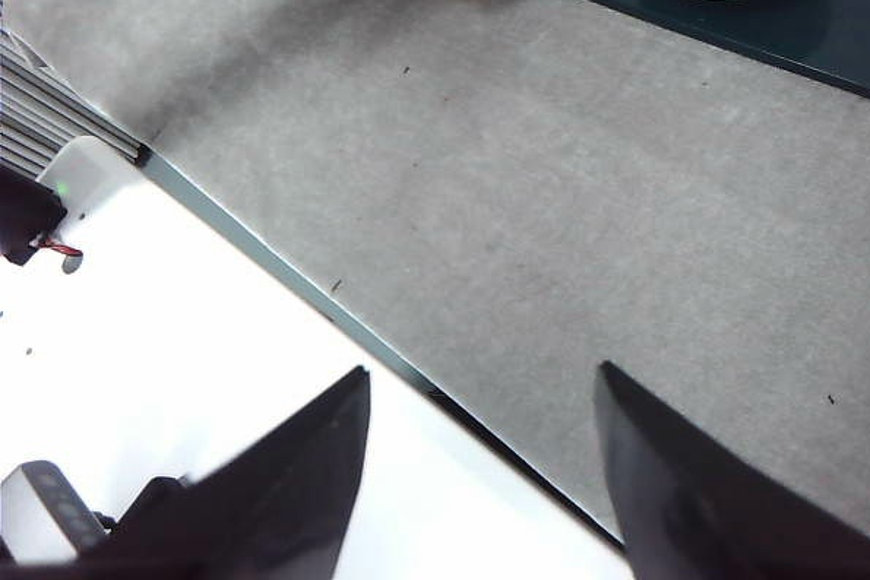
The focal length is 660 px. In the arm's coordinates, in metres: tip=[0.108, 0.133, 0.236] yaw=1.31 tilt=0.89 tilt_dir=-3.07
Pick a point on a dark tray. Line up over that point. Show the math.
Dark tray: at (850, 24)
Going straight down, the gripper lands at: (655, 484)
Offset right in the picture: about 0.129 m
Offset up in the picture: about 0.228 m
Picture right, in the arm's axes = (cos(yaw), sin(yaw)) = (cos(1.31), sin(1.31)) = (0.258, 0.966)
Picture up, in the arm's axes = (-sin(yaw), cos(yaw)) = (-0.966, 0.258)
Move = offset right * picture right + offset up * picture up = 0.129 * (0.258, 0.966) + 0.228 * (-0.966, 0.258) = (-0.187, 0.183) m
Target = tip + move = (0.108, 0.133) + (-0.187, 0.183) = (-0.079, 0.316) m
Length of the move = sqrt((-0.187)^2 + 0.183^2) = 0.262 m
Lined up before moving (within 0.02 m)? 0.262 >= 0.02, so no
